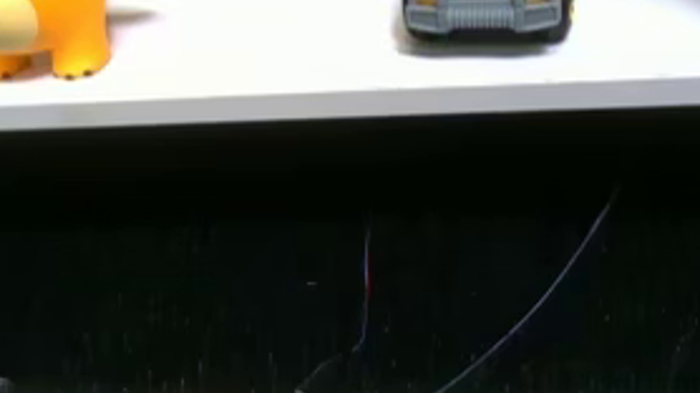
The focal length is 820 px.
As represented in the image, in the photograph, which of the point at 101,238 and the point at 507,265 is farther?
the point at 101,238

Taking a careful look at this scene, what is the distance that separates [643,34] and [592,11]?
2.9 centimetres

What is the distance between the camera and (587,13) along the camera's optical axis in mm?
327

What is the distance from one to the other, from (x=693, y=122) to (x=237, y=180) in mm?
246

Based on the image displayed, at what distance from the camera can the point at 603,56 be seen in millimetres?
295

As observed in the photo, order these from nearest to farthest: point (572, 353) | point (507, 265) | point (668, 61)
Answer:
point (668, 61) → point (572, 353) → point (507, 265)

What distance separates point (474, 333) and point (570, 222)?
3.31 inches

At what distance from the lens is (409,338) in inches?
12.88

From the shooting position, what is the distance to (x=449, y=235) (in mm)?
380

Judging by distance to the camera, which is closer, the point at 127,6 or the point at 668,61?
the point at 668,61

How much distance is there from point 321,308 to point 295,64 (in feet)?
0.339

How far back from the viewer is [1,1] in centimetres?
31.2

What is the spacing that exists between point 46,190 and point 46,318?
4.40 inches

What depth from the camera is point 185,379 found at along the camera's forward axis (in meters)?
0.324

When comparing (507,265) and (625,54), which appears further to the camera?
(507,265)

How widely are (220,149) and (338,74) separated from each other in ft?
0.574

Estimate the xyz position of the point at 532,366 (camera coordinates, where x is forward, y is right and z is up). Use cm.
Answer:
(30.7, 6.9, -6.4)

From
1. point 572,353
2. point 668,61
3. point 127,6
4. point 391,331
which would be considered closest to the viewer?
point 668,61

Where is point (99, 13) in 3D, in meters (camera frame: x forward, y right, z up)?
(0.335, -0.103, 0.075)

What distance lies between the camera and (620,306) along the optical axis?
0.328m

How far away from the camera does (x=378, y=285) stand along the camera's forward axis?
1.169 ft

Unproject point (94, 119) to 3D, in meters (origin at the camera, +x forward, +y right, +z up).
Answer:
(0.324, -0.101, 0.031)

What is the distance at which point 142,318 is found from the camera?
35.7 centimetres
